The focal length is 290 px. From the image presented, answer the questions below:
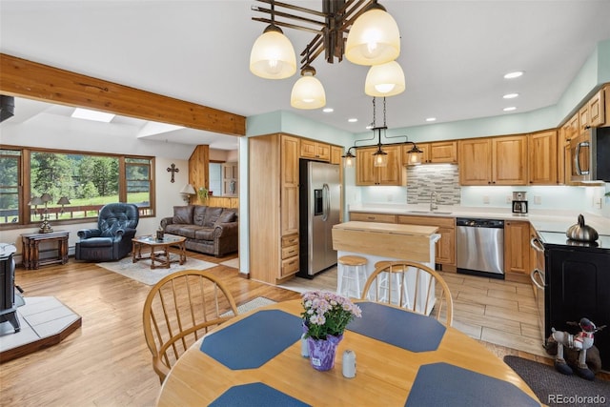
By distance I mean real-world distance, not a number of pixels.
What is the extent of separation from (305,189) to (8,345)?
3569 millimetres

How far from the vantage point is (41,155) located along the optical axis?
579cm

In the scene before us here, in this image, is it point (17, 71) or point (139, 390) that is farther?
point (17, 71)

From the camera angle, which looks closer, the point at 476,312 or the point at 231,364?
the point at 231,364

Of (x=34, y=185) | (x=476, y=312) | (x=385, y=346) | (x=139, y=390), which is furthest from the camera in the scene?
(x=34, y=185)

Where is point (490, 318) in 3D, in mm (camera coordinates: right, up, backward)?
(1978, -1231, -3113)

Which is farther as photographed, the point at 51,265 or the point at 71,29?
the point at 51,265

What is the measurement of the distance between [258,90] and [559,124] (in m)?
3.94

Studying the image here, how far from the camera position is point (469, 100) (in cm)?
374

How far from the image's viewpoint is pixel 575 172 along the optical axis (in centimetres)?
290

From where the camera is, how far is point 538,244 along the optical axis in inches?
107

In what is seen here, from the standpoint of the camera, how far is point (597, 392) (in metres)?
2.02

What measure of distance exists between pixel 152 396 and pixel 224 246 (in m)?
4.13

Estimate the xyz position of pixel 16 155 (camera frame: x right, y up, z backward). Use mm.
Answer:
(-5412, 895, -5477)

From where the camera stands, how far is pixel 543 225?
134 inches

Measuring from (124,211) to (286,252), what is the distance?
420cm

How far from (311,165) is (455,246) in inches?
103

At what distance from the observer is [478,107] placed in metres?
4.05

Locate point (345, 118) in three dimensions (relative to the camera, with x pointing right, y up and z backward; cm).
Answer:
(65, 136, -469)

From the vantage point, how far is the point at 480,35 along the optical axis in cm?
216

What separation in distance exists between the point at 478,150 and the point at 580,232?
8.72 ft

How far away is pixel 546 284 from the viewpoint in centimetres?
244

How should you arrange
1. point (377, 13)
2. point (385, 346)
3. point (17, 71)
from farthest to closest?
point (17, 71) → point (385, 346) → point (377, 13)
